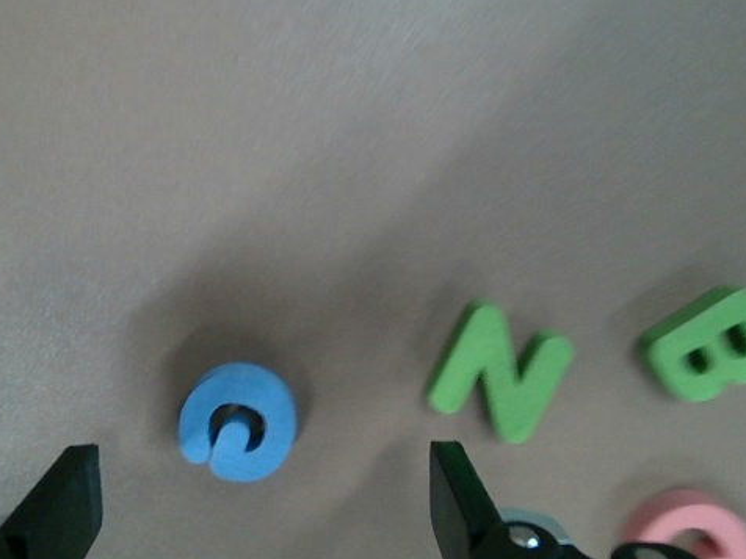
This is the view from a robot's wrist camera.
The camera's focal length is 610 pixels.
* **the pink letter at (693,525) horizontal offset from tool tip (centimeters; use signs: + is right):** 12.0
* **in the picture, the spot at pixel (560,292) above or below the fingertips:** above
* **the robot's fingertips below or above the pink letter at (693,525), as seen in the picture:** above
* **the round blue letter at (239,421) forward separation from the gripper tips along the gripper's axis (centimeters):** 0.5
